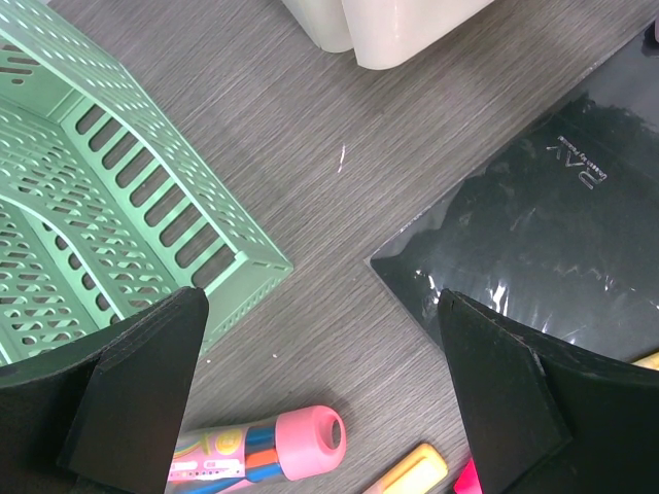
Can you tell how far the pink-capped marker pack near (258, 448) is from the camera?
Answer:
The depth is 262 mm.
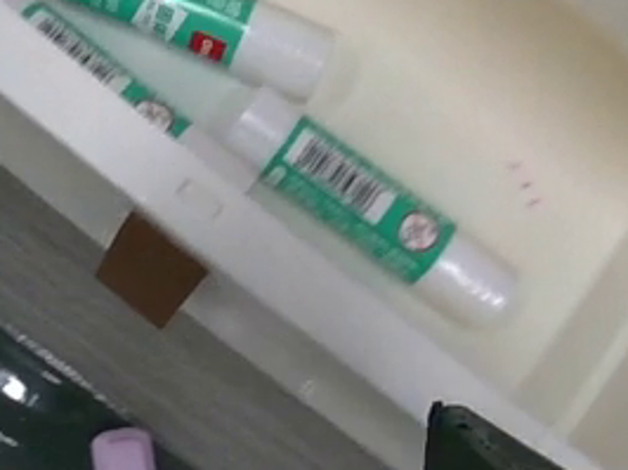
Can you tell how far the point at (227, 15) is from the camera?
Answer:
The depth is 233 mm.
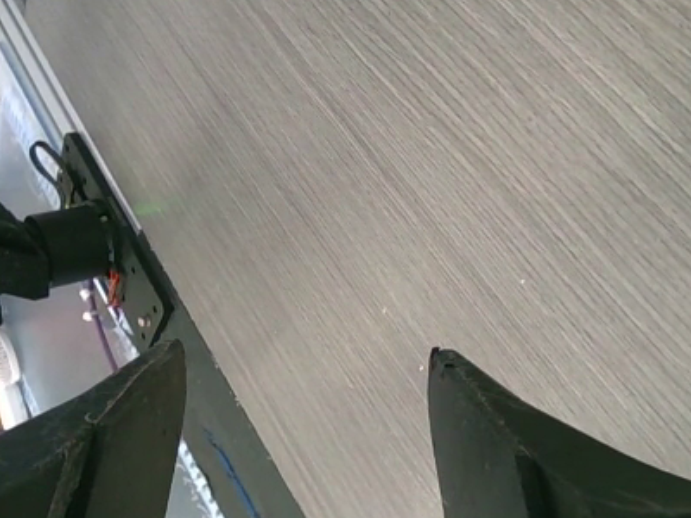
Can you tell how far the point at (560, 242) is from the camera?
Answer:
The depth is 267 mm.
